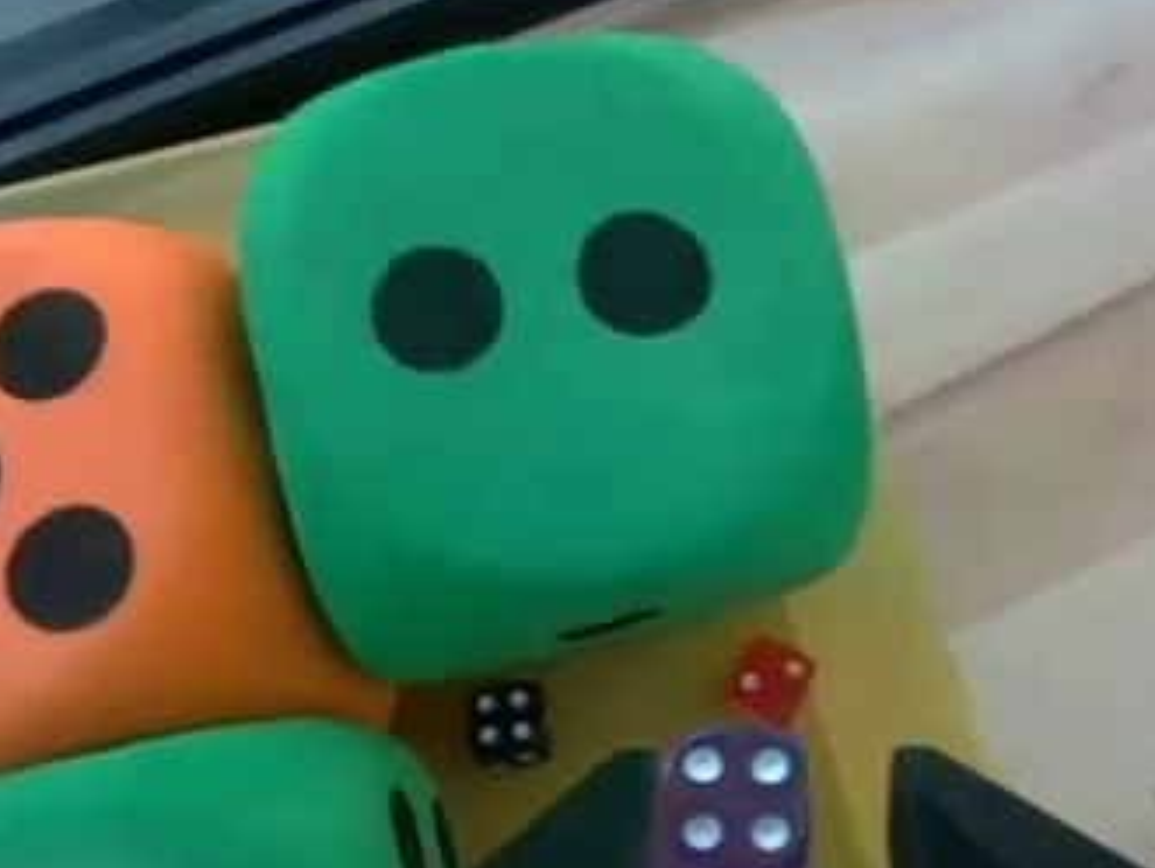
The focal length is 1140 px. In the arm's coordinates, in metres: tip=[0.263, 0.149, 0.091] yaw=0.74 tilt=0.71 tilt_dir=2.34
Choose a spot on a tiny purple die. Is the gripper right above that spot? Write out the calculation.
Tiny purple die: pixel (743, 838)
Spot straight below the gripper: (783, 788)
Error right in the image ≈ -0.005 m
Error up in the image ≈ -0.005 m
Image right, in the arm's axes = (cos(yaw), sin(yaw)) = (cos(0.74), sin(0.74)) = (0.738, 0.674)
Image up, in the arm's axes = (-sin(yaw), cos(yaw)) = (-0.674, 0.738)
Move = error right × image right + error up × image up = -0.005 × (0.738, 0.674) + (-0.005) × (-0.674, 0.738) = (0.000, -0.007) m
Target = tip + move = (0.263, 0.149) + (0.000, -0.007) = (0.263, 0.142) m
Length of the move = √(0.000² + (-0.007)²) = 0.007 m
Lined up (within 0.02 m)? 0.007 < 0.02, so yes
